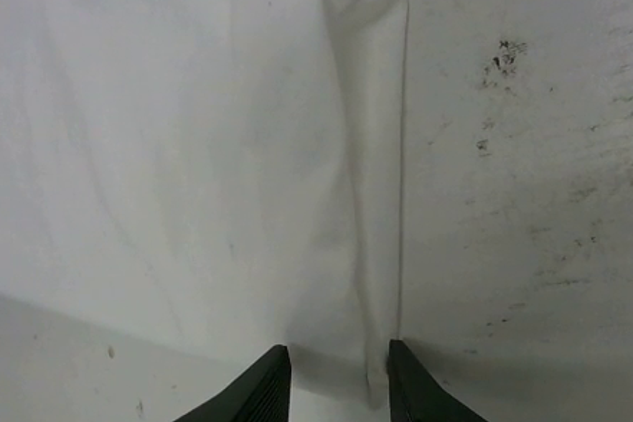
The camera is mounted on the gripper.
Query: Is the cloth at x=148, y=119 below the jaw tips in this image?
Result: No
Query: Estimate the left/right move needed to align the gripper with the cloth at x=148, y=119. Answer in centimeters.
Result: Left: 6.4cm
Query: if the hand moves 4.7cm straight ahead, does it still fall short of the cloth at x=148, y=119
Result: Yes
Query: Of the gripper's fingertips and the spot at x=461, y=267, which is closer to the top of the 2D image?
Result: The spot at x=461, y=267
